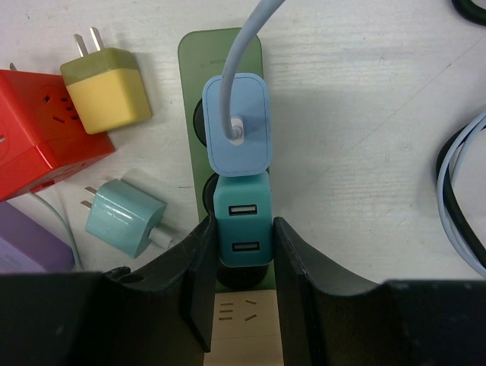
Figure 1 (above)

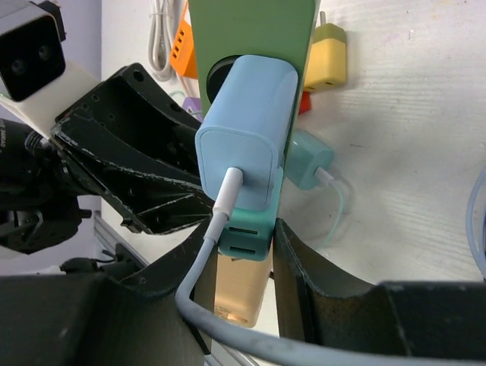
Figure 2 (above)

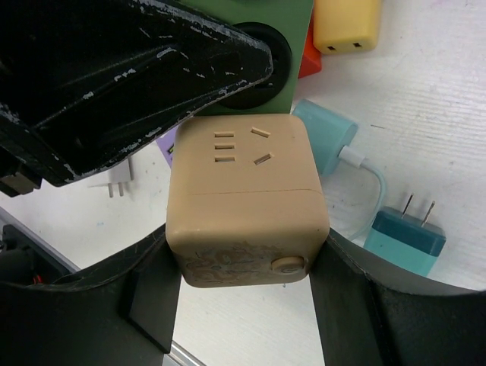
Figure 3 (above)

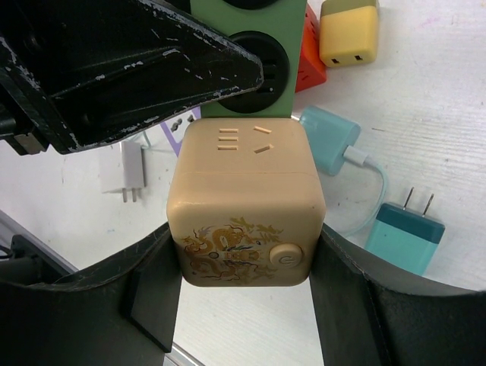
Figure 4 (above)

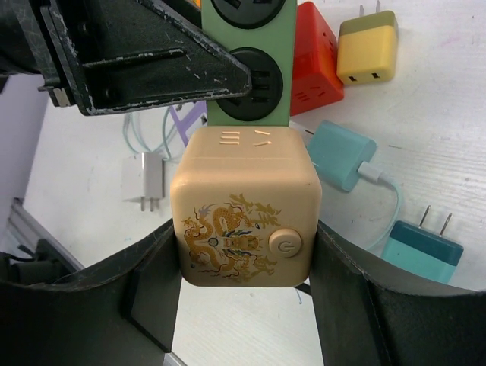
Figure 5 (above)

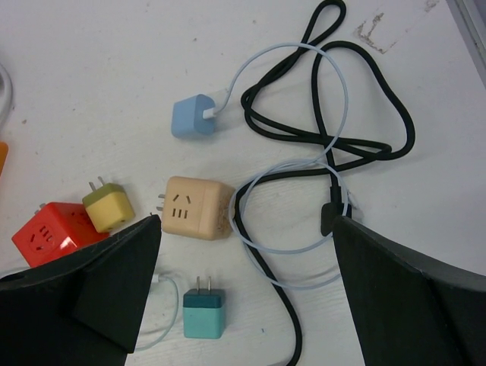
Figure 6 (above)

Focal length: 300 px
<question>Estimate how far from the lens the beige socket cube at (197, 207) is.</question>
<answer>Roughly 28.0 cm.</answer>
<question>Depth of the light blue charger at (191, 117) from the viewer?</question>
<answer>It's roughly 31.1 cm from the lens.</answer>
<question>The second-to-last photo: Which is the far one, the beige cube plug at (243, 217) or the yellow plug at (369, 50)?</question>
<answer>The yellow plug is the farther one.</answer>
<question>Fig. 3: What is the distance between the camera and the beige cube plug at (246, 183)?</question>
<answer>Somewhere near 10.6 cm.</answer>
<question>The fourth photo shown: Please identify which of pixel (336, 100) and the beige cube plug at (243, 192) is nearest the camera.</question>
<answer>the beige cube plug at (243, 192)</answer>
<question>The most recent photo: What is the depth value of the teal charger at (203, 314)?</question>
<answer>The depth is 30.3 cm.</answer>
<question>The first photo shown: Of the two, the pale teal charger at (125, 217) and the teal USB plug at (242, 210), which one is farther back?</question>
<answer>It would be the pale teal charger.</answer>
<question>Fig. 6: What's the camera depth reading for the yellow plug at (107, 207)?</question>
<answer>About 33.0 cm.</answer>
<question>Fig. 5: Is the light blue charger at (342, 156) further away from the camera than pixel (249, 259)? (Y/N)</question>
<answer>Y</answer>
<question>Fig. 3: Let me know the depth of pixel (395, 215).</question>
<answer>19.2 cm or so.</answer>
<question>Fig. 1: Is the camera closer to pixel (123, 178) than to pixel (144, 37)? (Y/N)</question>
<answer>N</answer>
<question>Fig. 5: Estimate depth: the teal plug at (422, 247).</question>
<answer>The camera is 18.7 cm from the teal plug at (422, 247).</answer>
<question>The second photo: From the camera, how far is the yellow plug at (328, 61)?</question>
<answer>Somewhere near 23.7 cm.</answer>
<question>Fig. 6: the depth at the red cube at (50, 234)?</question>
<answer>Depth: 29.9 cm.</answer>
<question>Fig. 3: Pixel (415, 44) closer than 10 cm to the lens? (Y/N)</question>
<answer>N</answer>
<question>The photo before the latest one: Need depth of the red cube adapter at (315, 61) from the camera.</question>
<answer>Depth: 21.1 cm.</answer>
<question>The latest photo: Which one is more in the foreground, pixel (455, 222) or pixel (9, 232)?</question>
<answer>Pixel (455, 222) is closer.</answer>
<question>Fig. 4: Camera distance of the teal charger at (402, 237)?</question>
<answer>Around 19.9 cm.</answer>
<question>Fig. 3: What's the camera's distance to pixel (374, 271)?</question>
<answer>8.0 cm, roughly.</answer>
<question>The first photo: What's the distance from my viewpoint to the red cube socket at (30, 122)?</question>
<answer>The red cube socket at (30, 122) sits about 16.2 cm away.</answer>
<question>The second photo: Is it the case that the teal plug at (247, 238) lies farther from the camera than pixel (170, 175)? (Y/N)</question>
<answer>N</answer>
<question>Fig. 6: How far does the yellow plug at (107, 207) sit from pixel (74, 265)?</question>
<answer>The distance is about 26.6 cm.</answer>
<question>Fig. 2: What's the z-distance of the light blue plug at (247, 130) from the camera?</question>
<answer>It's about 10.0 cm away.</answer>
